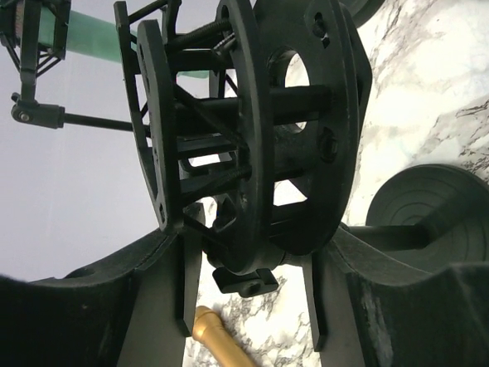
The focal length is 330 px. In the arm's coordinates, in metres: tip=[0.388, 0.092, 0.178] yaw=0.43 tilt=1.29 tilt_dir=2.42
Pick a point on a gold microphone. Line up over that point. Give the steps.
Gold microphone: at (210, 333)
Going straight down, the gripper lands at: (434, 218)
Offset right in the picture ≈ -0.336 m
Offset up in the picture ≈ -0.148 m
Picture right, in the arm's axes = (cos(yaw), sin(yaw)) = (cos(0.43), sin(0.43)) = (0.909, 0.417)
Picture up, in the arm's axes = (-sin(yaw), cos(yaw)) = (-0.417, 0.909)
Move = offset right × picture right + offset up × picture up = -0.336 × (0.909, 0.417) + (-0.148) × (-0.417, 0.909) = (-0.244, -0.275) m
Goal = tip + move = (0.388, 0.092) + (-0.244, -0.275) = (0.144, -0.183) m
Length of the move = √((-0.244)² + (-0.275)²) = 0.368 m
Lined up before moving (within 0.02 m)? 0.368 ≥ 0.02, so no
